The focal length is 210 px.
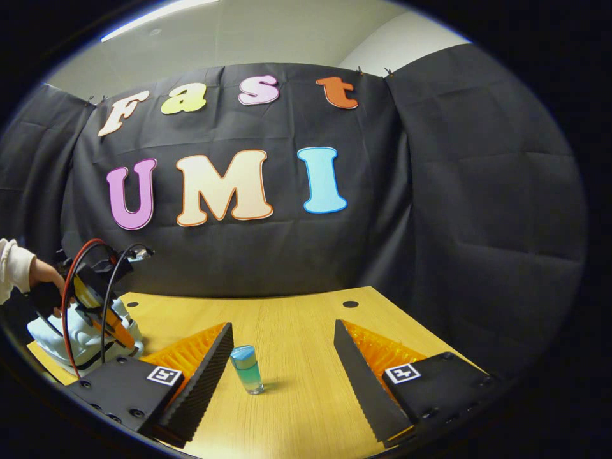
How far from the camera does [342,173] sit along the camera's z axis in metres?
0.821

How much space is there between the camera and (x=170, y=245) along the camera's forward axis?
67.2 centimetres

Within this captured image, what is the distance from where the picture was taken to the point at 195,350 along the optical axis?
8.9cm

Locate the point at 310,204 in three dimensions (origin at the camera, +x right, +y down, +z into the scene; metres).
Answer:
(0.020, -0.111, 0.787)

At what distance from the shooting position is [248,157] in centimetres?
74.9

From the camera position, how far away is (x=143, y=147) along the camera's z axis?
2.091 feet

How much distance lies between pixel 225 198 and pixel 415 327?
82.4cm

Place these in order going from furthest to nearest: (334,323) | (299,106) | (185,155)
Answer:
(299,106) > (185,155) > (334,323)

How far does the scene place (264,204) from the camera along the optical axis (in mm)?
751

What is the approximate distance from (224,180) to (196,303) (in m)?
0.563

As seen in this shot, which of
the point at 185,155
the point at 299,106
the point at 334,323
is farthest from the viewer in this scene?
the point at 299,106

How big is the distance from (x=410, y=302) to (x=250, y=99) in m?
1.398

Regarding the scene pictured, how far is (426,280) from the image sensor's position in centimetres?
79.3

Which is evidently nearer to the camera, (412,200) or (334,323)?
(334,323)

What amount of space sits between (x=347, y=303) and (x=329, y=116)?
3.036 ft

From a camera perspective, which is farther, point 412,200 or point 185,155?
point 412,200

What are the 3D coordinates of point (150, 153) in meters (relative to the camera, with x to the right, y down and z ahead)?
(-0.676, -0.400, 0.650)

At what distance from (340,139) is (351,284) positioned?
2.373 feet

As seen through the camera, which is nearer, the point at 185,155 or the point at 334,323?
the point at 334,323

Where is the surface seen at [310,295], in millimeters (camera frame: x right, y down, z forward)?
(21, 301, 783)

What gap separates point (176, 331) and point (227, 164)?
28.35 inches

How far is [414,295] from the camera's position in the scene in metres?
0.851

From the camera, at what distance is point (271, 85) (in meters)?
0.810
